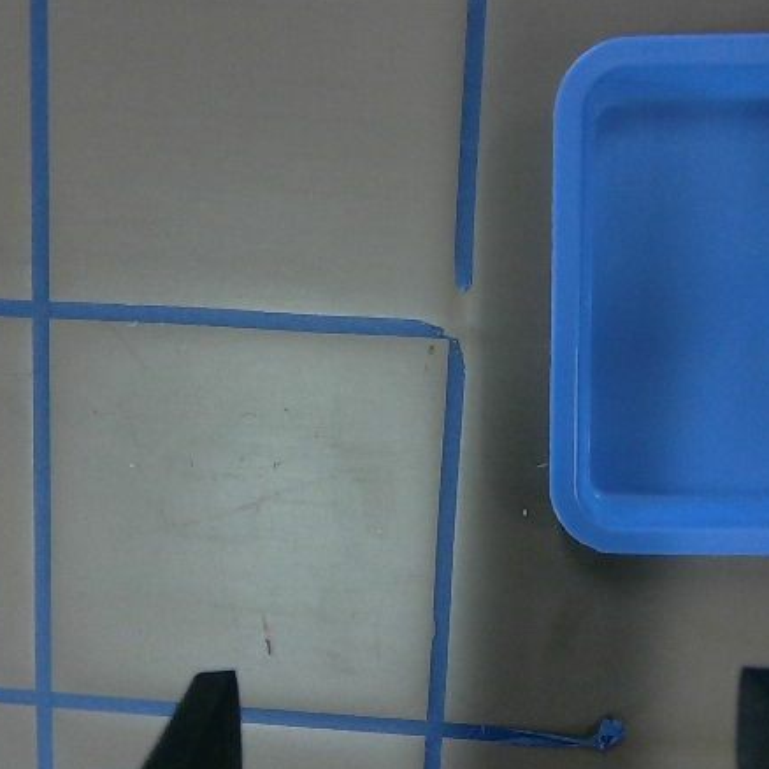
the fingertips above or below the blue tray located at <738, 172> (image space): below
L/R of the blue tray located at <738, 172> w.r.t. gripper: right
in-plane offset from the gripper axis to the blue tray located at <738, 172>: 0.154 meters to the right and 0.142 meters up
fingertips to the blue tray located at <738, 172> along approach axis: 0.294 meters
